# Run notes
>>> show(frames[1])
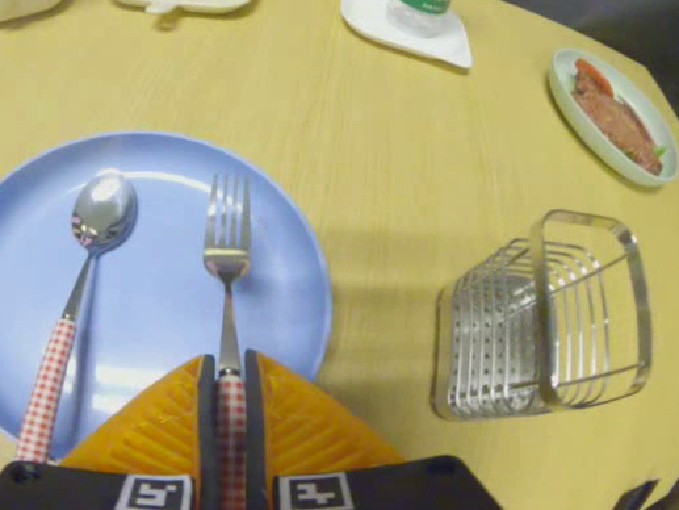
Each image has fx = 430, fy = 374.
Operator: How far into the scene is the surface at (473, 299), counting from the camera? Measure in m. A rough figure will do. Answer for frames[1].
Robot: About 0.23 m.
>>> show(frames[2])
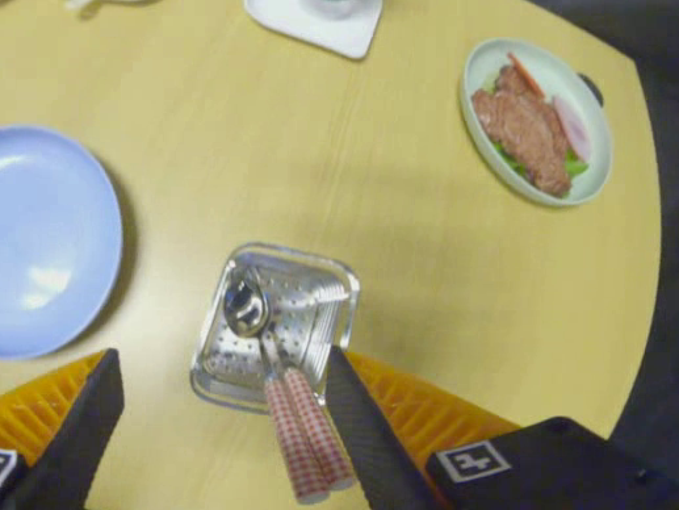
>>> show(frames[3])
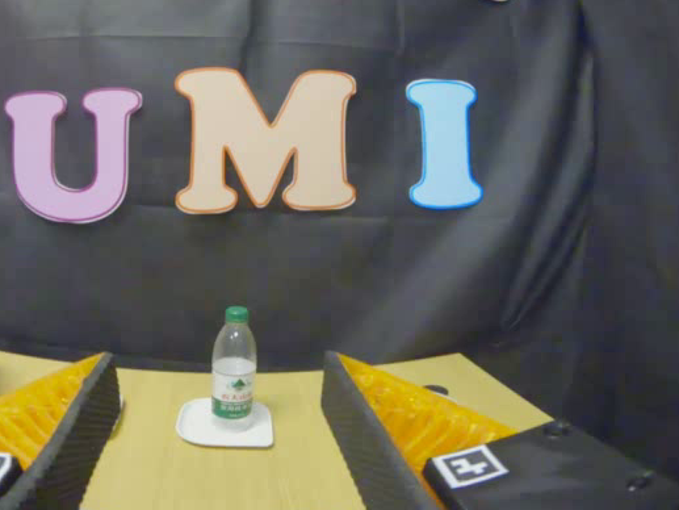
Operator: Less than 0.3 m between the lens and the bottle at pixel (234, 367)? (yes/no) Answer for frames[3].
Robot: no
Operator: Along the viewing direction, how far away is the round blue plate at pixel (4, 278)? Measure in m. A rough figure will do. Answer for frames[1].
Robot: Depth: 0.19 m.
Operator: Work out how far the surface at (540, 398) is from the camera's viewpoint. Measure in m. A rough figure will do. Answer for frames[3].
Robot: The camera is 1.06 m from the surface at (540, 398).
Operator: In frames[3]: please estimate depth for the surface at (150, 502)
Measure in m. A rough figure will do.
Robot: Approximately 0.40 m.
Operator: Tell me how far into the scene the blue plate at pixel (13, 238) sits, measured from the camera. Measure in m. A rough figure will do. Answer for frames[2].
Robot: I'd estimate 0.28 m.
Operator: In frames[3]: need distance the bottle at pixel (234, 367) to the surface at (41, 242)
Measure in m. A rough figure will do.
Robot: Approximately 0.52 m.
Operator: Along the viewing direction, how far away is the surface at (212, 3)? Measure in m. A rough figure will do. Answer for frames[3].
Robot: The camera is 0.71 m from the surface at (212, 3).
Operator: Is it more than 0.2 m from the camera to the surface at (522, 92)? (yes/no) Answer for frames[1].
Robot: yes
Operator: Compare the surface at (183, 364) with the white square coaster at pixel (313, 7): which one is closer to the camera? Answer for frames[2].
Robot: It looks like the surface at (183, 364) is nearer.
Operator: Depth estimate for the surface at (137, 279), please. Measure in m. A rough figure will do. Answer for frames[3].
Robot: 0.78 m from the camera.
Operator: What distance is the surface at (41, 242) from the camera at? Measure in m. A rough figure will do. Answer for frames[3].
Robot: Somewhere near 0.72 m.
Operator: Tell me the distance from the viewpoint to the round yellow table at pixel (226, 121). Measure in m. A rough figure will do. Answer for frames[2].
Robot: About 0.34 m.
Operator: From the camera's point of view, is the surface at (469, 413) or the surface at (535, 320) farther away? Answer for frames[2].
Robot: I'd go with the surface at (535, 320).
